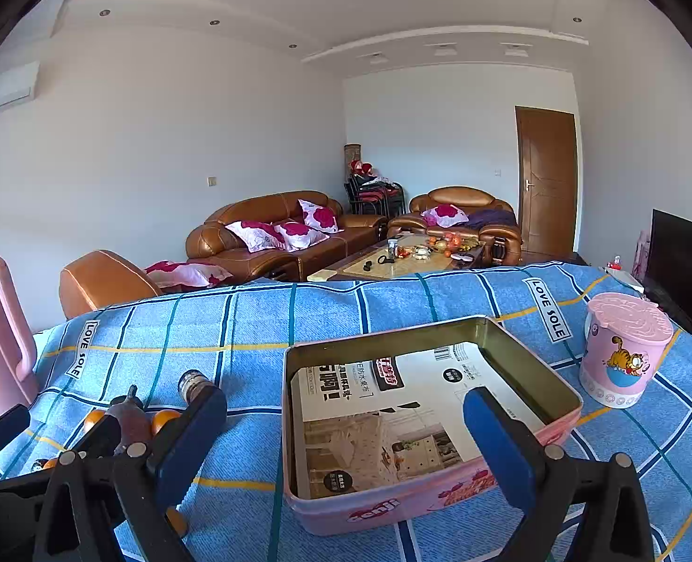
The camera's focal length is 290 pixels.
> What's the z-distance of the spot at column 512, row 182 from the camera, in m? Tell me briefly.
About 3.32 m.
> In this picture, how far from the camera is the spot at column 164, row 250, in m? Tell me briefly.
Maybe 2.08 m.
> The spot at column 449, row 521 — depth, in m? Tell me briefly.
I'd say 0.12 m.
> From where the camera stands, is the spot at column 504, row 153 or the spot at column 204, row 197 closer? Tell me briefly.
I'd say the spot at column 204, row 197.
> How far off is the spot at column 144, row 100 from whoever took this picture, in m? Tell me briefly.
Maybe 1.61 m.
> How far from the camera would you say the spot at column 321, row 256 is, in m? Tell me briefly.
2.35 m.
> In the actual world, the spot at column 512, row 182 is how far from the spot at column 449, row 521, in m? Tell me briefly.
The distance is about 4.17 m.
